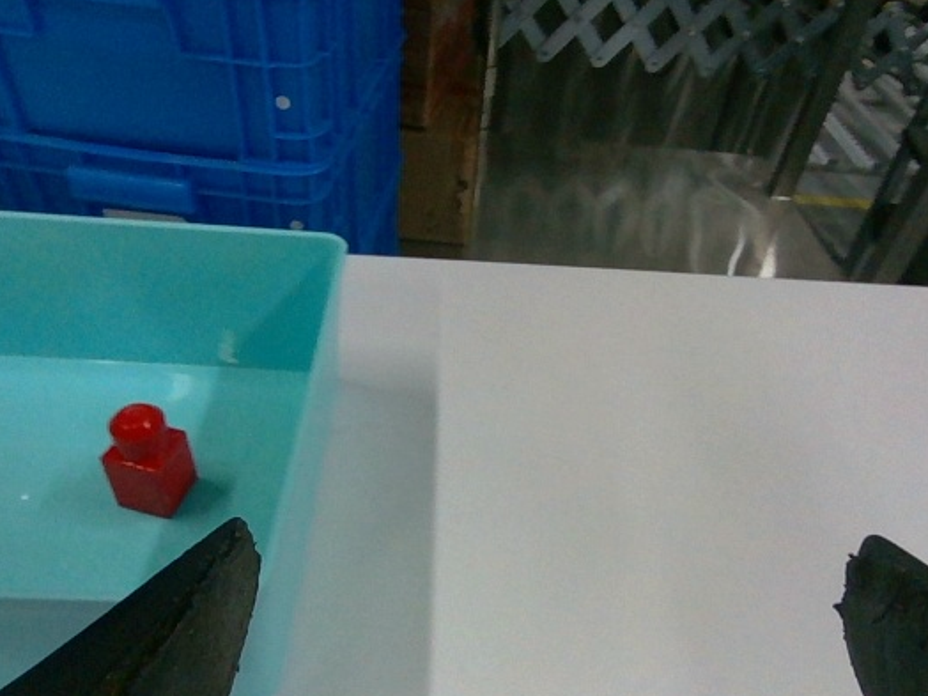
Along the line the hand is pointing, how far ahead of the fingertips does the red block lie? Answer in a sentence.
The approach depth from the fingertips to the red block is about 20.3 centimeters.

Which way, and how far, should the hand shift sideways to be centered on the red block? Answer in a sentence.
The TCP must translate sideways to align with the red block, by 17.0 centimeters left.

